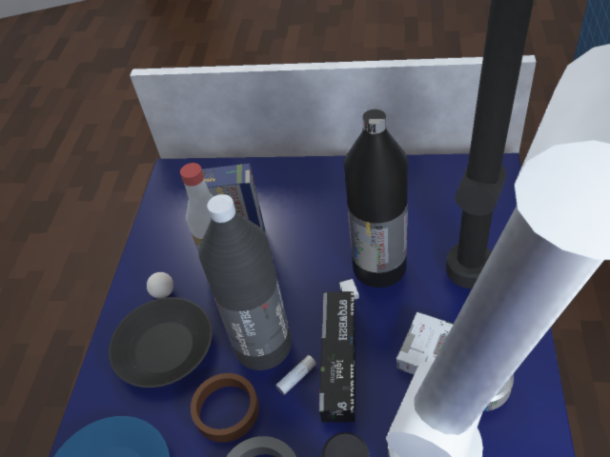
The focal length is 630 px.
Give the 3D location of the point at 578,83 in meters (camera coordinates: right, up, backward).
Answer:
(0.161, 0.086, -0.371)

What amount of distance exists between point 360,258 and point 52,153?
66.88 inches

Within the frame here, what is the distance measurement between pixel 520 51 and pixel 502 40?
0.03 metres

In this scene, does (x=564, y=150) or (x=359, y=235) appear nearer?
(x=564, y=150)

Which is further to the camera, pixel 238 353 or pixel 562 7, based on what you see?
pixel 562 7

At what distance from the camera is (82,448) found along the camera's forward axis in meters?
0.87

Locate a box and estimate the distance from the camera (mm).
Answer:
(337, 358), 894 mm

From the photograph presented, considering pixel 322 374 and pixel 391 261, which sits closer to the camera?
pixel 322 374

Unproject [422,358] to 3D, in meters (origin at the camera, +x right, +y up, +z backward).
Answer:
(0.165, -0.183, -0.888)

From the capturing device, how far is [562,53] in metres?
2.38

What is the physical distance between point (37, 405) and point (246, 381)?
0.98m

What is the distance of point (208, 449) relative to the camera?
865 mm

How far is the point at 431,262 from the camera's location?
3.391ft

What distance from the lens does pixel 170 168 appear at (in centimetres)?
125.6

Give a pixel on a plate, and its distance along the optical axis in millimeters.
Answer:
(160, 342), 984 millimeters

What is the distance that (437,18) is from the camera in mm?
2632

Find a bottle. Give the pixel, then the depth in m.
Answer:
(377, 203), 0.865 m

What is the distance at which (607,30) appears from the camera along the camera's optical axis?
1.59 m

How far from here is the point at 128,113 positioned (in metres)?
2.42

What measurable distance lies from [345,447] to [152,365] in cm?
37.3
